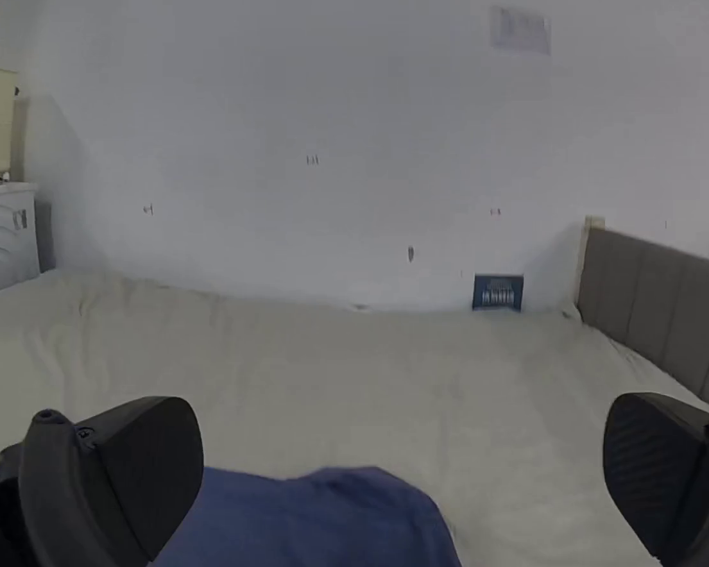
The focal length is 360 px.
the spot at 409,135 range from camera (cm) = 107.2
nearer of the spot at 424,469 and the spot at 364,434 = spot at 424,469
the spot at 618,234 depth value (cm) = 83.8
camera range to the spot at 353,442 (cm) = 56.5
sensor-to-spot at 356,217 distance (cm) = 115.9
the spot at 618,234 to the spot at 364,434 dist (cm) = 85.6
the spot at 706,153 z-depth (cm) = 93.2
